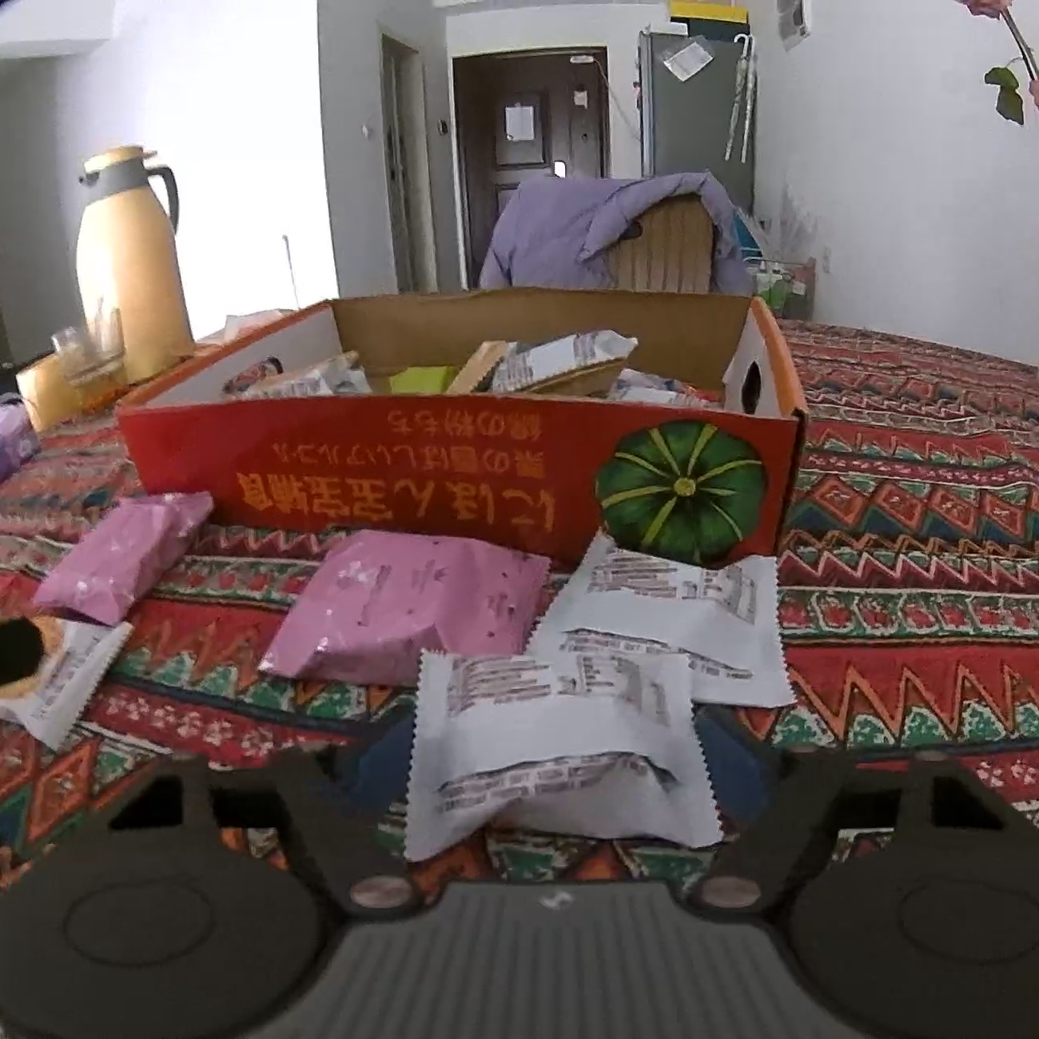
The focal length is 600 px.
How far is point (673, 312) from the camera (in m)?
0.364
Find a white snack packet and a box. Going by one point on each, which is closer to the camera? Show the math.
White snack packet: pixel (563, 745), depth ≈ 12.5 cm
Box: pixel (523, 471), depth ≈ 20.9 cm
Depths: 12.5 < 20.9
Closer to the camera: white snack packet
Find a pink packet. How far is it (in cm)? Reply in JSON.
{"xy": [386, 597], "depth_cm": 18.8}
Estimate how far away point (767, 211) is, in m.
2.154
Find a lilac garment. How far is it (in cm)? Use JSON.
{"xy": [559, 225], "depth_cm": 103.6}
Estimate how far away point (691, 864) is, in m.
0.123
